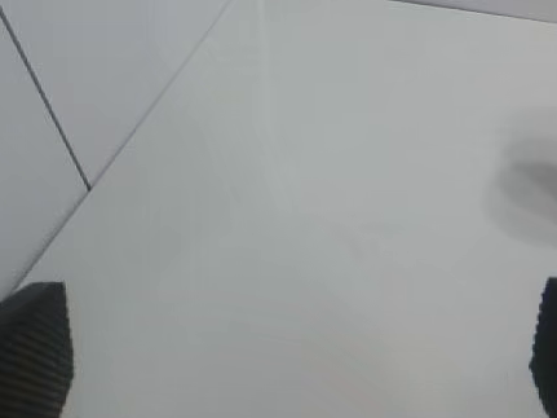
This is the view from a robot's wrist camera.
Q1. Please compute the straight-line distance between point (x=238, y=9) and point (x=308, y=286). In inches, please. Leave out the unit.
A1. 14.7

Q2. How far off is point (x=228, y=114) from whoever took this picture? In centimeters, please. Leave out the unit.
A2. 64.5

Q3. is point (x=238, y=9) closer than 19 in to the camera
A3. no

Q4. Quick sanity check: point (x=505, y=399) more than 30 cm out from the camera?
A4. yes

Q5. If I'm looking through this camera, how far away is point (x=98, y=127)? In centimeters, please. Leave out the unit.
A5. 60.9

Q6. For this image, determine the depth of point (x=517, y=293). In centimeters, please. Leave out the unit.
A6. 49.7

